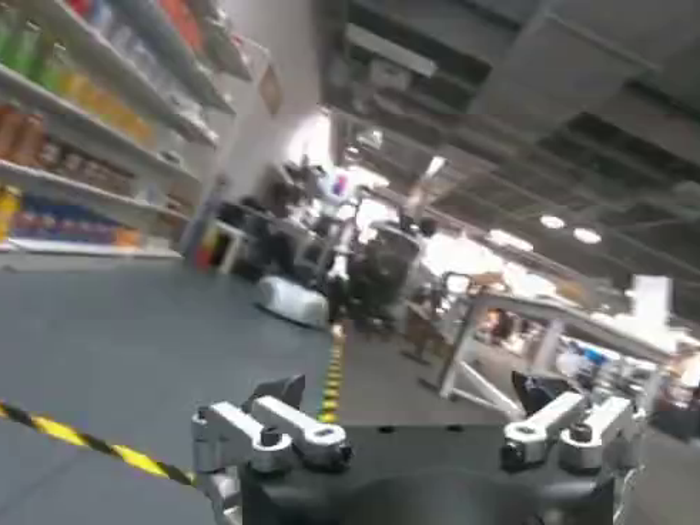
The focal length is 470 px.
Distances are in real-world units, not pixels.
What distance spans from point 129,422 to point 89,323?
0.92 m

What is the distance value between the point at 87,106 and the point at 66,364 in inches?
54.47

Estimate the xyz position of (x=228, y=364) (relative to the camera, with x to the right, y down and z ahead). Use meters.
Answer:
(-0.545, 0.465, 2.194)

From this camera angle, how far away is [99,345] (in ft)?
5.91

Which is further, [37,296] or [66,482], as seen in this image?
[37,296]

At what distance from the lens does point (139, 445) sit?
1.19 m

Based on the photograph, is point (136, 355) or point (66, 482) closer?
point (66, 482)

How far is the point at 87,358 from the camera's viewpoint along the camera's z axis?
64.20 inches

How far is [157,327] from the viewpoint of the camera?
2.37 m

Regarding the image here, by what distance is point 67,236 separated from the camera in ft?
9.53

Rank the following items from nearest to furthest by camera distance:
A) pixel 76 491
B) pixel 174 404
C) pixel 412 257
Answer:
pixel 76 491, pixel 174 404, pixel 412 257

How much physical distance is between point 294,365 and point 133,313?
2.841ft

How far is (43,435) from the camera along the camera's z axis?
1.08 meters

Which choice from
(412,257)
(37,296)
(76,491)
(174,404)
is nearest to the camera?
(76,491)

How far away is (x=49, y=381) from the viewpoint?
1.36 metres

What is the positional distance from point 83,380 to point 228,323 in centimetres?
171.1

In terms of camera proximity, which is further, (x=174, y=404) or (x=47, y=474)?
(x=174, y=404)

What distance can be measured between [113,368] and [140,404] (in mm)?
271

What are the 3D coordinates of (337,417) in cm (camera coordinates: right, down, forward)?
(-5.1, 66.7, 203.6)

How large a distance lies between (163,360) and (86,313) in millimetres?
530

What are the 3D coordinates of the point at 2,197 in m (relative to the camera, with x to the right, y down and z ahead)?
(-1.446, -0.269, 2.092)

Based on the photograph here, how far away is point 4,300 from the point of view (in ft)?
6.25

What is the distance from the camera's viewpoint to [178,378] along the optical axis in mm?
1764
